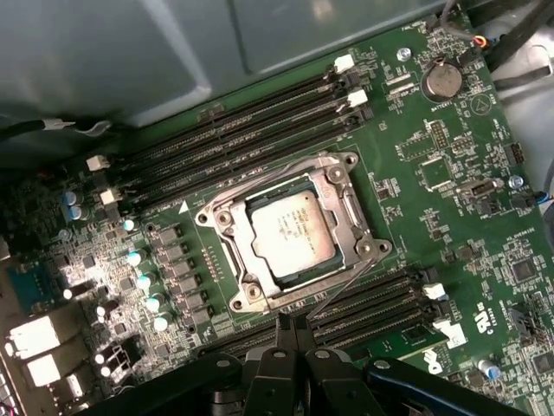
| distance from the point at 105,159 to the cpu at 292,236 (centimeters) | 11 |
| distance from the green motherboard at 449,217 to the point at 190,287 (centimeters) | 16 |
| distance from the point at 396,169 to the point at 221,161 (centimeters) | 11 |
